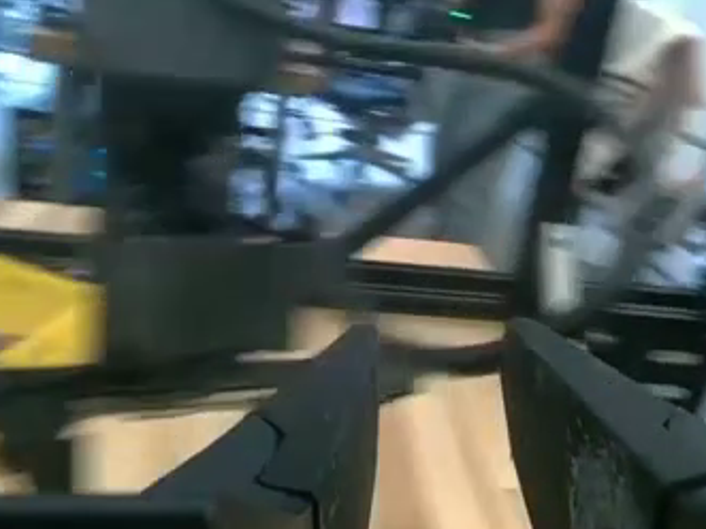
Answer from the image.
Q: what depth is the spot at <670, 69> at
Answer in metres. Just the number.
A: 1.94
Q: In three-dimensional space, how far apart are the spot at <361, 449> and the spot at <634, 237>? Answer in metres. Just the number.
A: 2.34
Q: What's the additional depth of the spot at <182, 94> compared with the spot at <361, 449>? Answer in metres. Just the number.
A: 0.13
Q: Is the spot at <640, 201> more than 5m from where the picture was taken? Yes or no?
A: no
